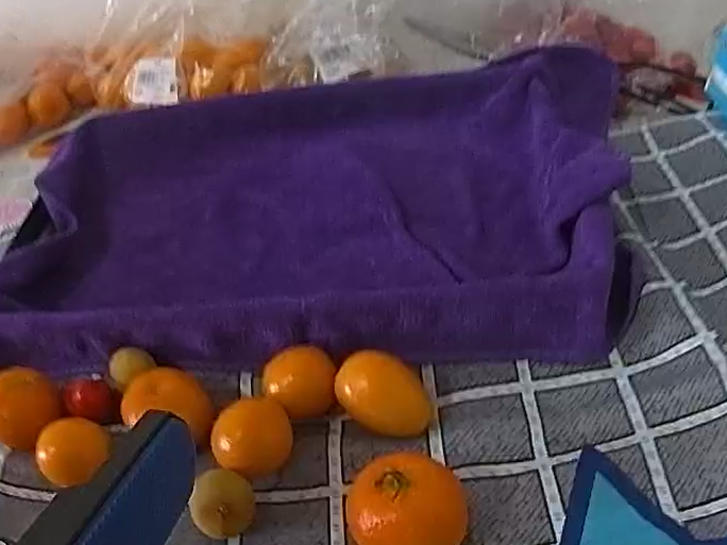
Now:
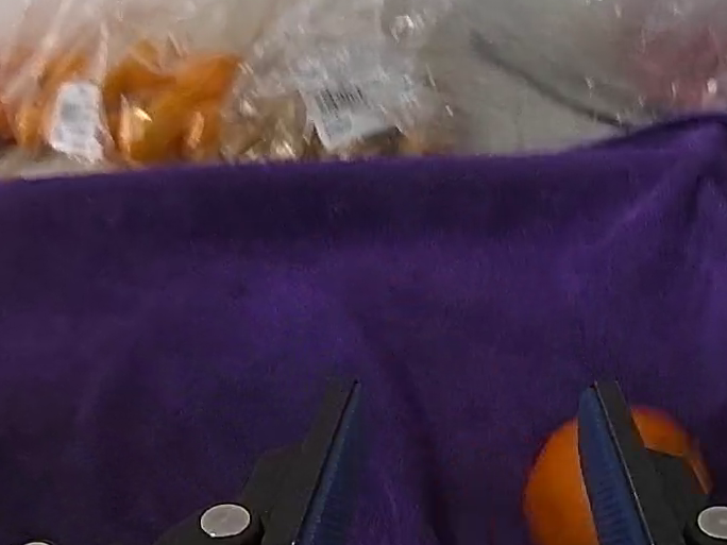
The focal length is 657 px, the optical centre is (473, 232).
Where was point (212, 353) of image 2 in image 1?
[277, 181]
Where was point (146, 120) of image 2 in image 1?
[209, 75]
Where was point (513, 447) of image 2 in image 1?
[439, 196]
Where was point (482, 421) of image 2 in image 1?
[423, 188]
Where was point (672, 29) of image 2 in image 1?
[513, 5]
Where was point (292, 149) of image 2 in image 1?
[307, 83]
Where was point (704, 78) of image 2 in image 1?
[536, 30]
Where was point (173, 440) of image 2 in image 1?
[263, 217]
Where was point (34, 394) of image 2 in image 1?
[168, 216]
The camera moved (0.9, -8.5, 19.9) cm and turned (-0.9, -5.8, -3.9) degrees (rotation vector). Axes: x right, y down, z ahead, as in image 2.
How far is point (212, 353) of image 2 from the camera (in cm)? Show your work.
Match in image 1: (277, 181)
Lens distortion: too large to triangulate
Depth by eye ≈ 20.7 cm
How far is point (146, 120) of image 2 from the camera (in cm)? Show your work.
Match in image 1: (209, 75)
Lens distortion: too large to triangulate
Depth by eye ≈ 27.7 cm
